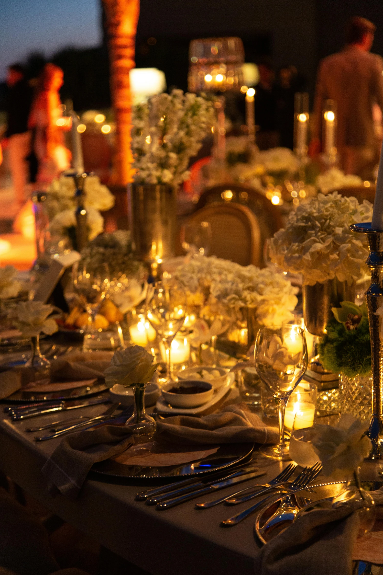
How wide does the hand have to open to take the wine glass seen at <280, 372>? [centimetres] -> 8.8 centimetres.
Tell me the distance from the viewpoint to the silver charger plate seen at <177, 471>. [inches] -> 68.0 inches.
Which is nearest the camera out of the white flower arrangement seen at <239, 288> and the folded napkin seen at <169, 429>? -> The folded napkin.
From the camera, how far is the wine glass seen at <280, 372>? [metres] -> 1.787 metres.
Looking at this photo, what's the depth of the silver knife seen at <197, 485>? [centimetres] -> 168.8 centimetres.
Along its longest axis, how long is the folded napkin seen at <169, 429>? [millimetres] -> 443 millimetres.
